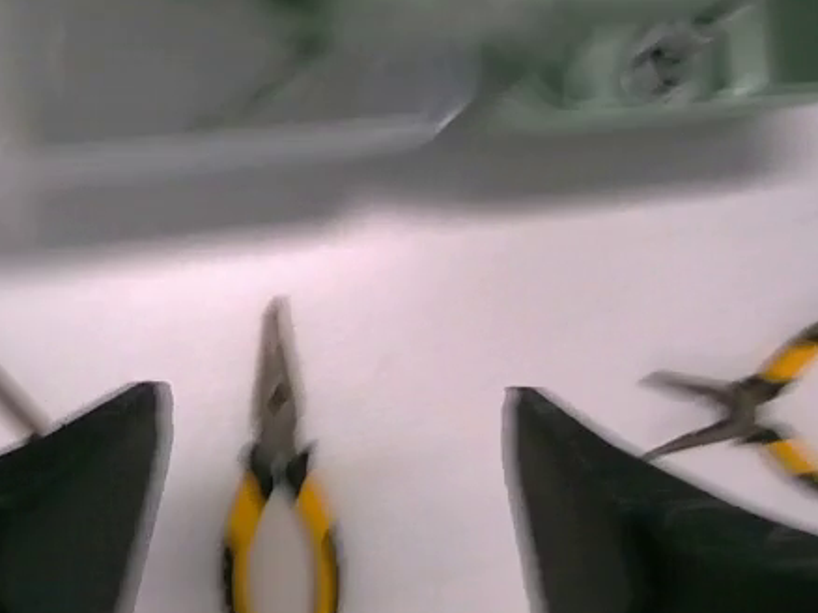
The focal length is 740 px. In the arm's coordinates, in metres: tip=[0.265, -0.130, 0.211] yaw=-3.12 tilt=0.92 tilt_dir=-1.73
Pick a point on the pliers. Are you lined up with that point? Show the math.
Pliers: pixel (740, 397)
Spot straight below the gripper: (250, 360)
Error right in the image ≈ 0.261 m
Error up in the image ≈ -0.022 m
Image right, in the arm's axes = (cos(yaw), sin(yaw)) = (cos(-3.12), sin(-3.12)) = (-1.000, -0.022)
Image up, in the arm's axes = (-sin(yaw), cos(yaw)) = (0.022, -1.000)
Move = error right · image right + error up · image up = 0.261 · (-1.000, -0.022) + (-0.022) · (0.022, -1.000) = (-0.261, 0.016) m
Target = tip + move = (0.265, -0.130) + (-0.261, 0.016) = (0.004, -0.114) m
Length of the move = √((-0.261)² + 0.016²) = 0.261 m
Lined up (within 0.02 m)? 0.261 ≥ 0.02, so no
